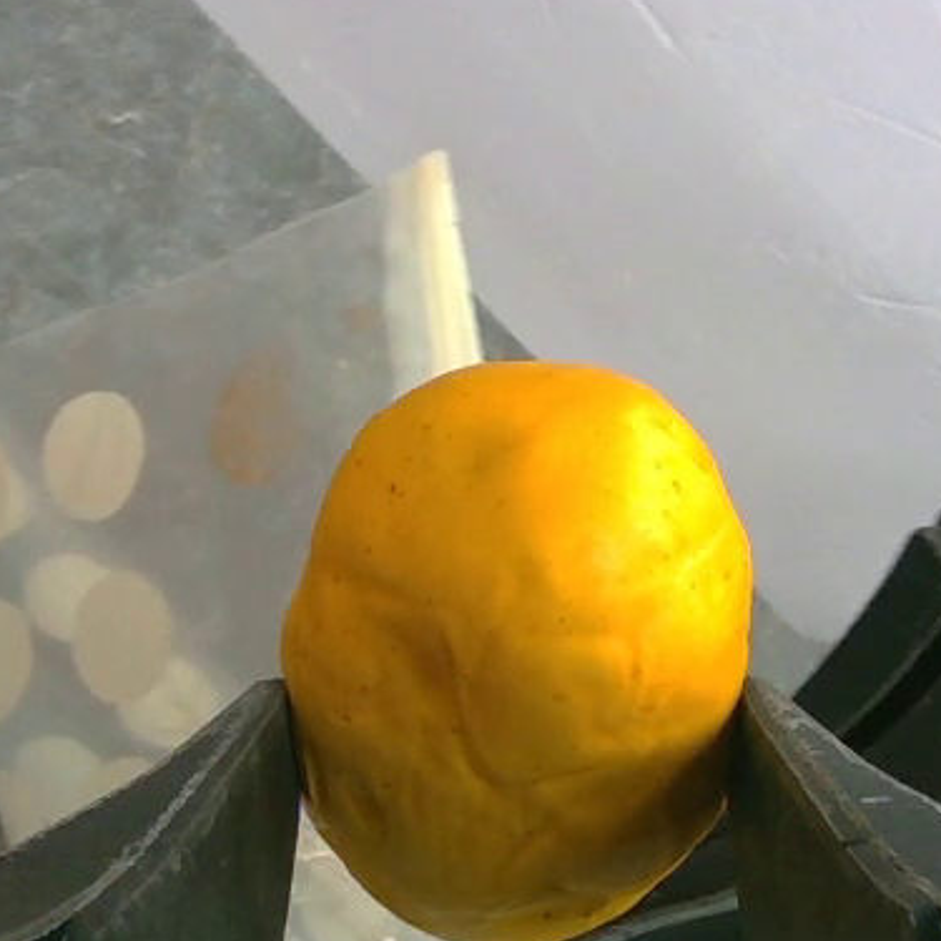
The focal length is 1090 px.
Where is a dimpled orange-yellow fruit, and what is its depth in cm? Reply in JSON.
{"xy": [515, 626], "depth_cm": 11.2}
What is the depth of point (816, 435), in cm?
63.8
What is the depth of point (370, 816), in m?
0.124
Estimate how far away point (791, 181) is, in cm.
57.6
